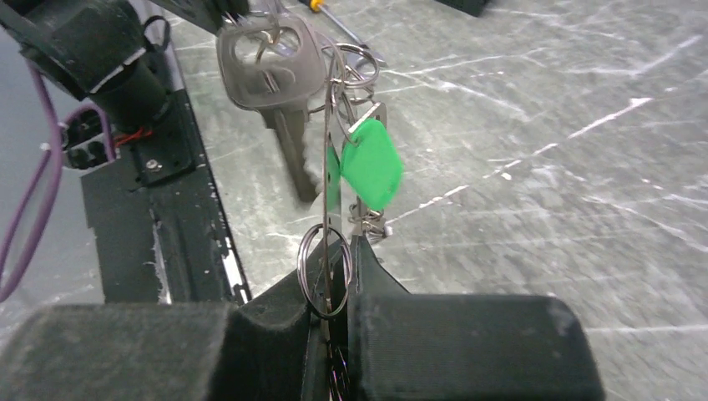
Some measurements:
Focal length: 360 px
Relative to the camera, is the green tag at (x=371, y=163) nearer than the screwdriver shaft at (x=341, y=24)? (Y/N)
Y.

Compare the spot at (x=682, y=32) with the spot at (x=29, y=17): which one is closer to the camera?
The spot at (x=29, y=17).

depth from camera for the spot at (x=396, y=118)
37.6 cm.

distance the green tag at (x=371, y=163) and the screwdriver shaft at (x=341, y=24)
37.9 cm.

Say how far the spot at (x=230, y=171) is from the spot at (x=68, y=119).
21.7 cm.

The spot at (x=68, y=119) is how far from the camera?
41.0 cm.

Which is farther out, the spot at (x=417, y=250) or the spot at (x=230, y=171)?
The spot at (x=230, y=171).

